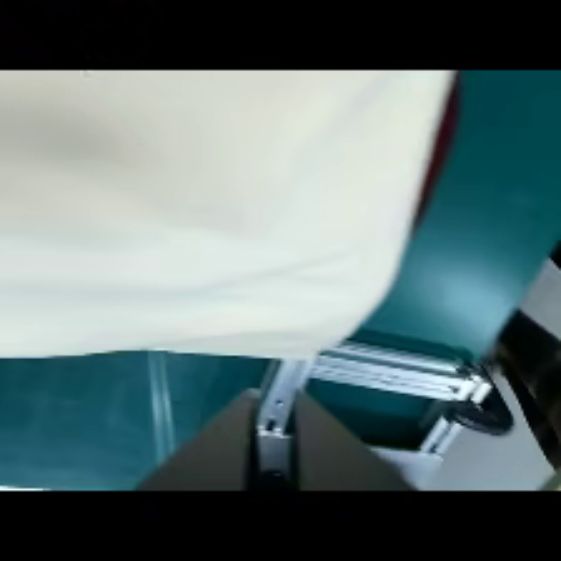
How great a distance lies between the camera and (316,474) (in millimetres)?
113

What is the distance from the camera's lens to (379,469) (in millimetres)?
116

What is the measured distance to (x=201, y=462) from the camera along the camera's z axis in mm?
118

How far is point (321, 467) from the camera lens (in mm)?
116

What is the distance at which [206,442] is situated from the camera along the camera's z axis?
0.127 metres

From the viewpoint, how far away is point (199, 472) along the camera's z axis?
0.373 ft

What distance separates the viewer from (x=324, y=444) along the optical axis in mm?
126
